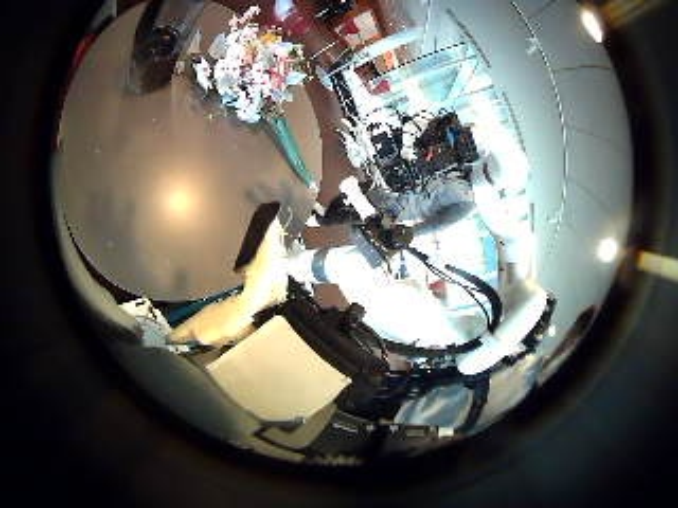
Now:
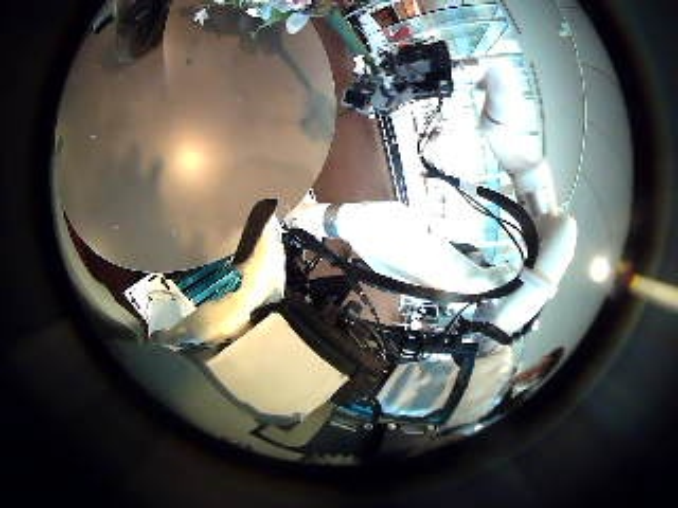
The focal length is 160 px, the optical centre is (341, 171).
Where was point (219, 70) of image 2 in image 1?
[217, 124]
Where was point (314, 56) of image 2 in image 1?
[302, 115]
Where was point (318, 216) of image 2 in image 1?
[307, 263]
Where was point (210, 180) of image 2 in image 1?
[203, 223]
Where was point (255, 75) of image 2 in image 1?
[249, 131]
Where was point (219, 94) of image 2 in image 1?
[216, 145]
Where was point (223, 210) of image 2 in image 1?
[213, 252]
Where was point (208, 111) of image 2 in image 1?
[206, 159]
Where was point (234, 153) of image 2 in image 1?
[226, 200]
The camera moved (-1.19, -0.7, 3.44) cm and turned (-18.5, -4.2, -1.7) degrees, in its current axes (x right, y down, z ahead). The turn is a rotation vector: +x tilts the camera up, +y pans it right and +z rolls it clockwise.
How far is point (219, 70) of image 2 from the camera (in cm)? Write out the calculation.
In image 1: (217, 124)
Lens distortion: too large to triangulate
Estimated depth ≈ 24.0 cm
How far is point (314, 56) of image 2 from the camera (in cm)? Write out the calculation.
In image 1: (302, 115)
Lens distortion: too large to triangulate
Estimated depth ≈ 48.6 cm
